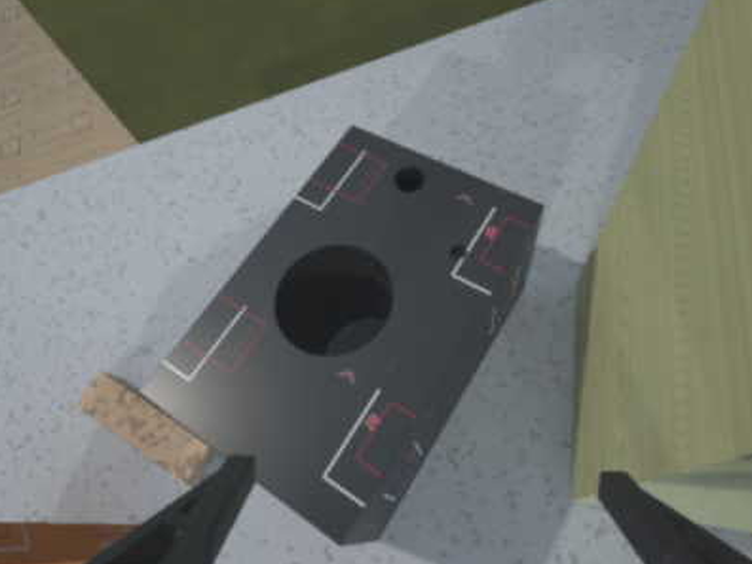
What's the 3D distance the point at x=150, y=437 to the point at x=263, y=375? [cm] 10
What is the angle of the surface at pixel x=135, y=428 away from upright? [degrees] 90
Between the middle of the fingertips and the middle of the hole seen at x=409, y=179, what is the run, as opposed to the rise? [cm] 11
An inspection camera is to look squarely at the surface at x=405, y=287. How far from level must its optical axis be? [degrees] 90
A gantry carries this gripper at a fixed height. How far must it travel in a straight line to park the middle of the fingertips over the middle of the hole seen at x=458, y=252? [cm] 8
